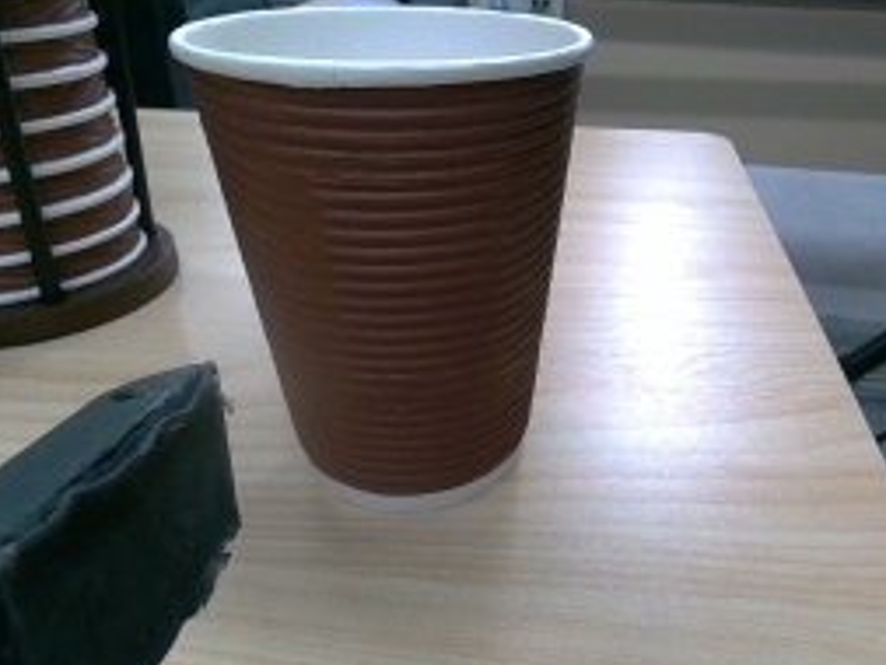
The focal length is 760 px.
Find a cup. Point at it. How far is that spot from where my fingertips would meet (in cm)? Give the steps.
Where the fingertips would meet: at (601, 390), depth ≈ 11.2 cm
Cup: at (383, 243), depth ≈ 14.8 cm
Forward = object depth − fingertip depth = 14.8 − 11.2 = 3.6 cm
Right of the fingertips ≈ -3.9 cm
Down from the fingertips ≈ -2.6 cm
Distance = √(forward² + right² + down²) = √(3.6² + (-3.9)² + (-2.6)²) = 5.9 cm
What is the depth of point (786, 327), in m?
0.284
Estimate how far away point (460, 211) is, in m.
0.147
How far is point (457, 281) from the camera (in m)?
0.157
